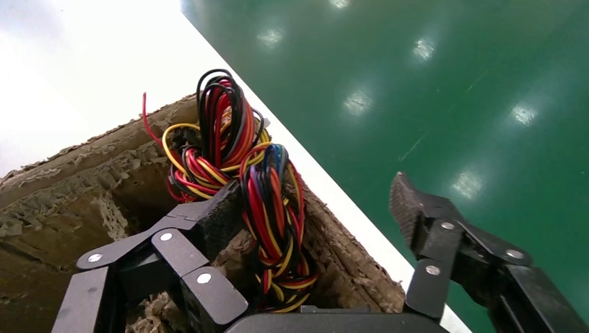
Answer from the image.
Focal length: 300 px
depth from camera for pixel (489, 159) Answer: approximately 1.283 m
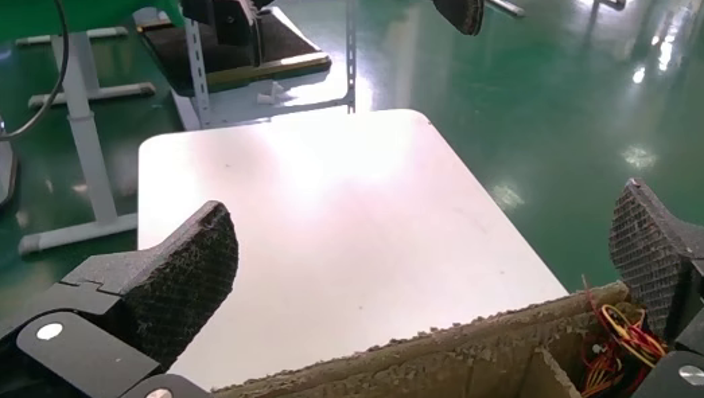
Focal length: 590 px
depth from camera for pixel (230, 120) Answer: approximately 1.722 m
